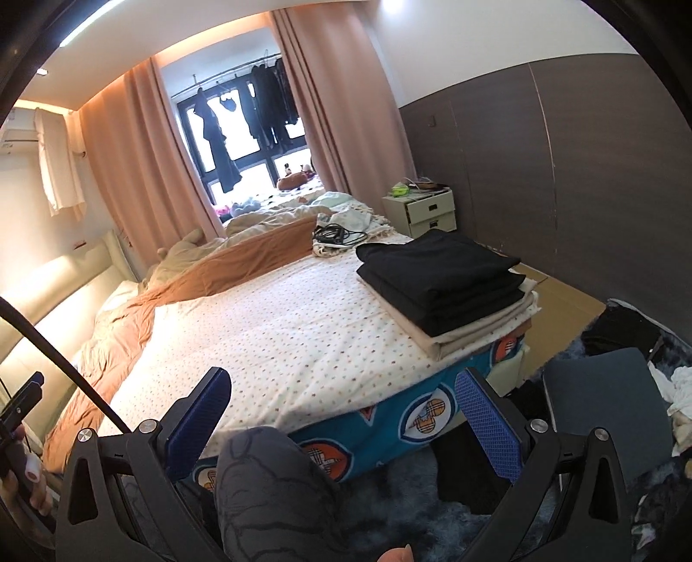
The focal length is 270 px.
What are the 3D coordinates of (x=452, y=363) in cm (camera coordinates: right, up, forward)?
(17.9, -12.2, 41.5)

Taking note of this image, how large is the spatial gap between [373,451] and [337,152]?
145.8 centimetres

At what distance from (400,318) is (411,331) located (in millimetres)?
37

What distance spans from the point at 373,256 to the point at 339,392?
30.1 centimetres

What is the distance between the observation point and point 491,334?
1.423ft

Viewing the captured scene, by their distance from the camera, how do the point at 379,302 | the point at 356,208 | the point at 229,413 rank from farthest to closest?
1. the point at 356,208
2. the point at 379,302
3. the point at 229,413

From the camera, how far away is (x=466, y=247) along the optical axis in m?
0.507

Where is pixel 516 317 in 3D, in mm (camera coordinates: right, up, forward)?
(334, -53, 451)

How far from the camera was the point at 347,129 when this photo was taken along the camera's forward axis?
137.8 centimetres

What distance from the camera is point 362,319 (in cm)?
53.2

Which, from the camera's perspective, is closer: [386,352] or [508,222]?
[386,352]

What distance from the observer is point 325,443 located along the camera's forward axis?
0.407 meters

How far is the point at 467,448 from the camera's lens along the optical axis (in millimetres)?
487

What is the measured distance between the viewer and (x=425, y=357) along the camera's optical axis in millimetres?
413

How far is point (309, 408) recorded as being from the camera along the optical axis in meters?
0.377

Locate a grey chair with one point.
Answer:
[606, 402]

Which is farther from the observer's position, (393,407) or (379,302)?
(379,302)

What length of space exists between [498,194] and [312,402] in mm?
1503
